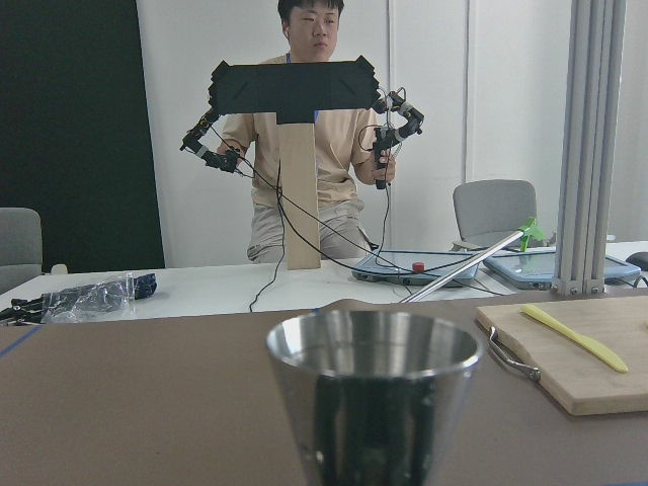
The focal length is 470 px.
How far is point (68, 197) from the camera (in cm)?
237.1
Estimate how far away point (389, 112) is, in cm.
131.9
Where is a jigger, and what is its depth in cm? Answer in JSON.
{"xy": [349, 429], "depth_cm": 20.9}
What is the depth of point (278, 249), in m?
1.582
